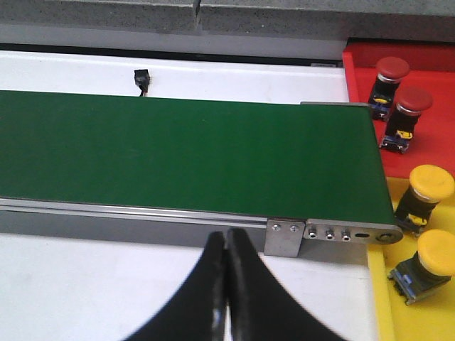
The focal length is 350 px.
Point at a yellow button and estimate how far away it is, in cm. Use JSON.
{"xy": [435, 243], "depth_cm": 27.5}
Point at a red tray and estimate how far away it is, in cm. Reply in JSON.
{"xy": [431, 62], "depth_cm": 51.7}
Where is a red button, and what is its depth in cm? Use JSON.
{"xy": [392, 67], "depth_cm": 41.7}
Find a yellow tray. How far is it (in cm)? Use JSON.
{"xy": [427, 320], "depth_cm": 31.0}
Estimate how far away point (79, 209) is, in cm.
32.4
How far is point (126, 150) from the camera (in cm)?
35.9
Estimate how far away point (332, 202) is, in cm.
31.3
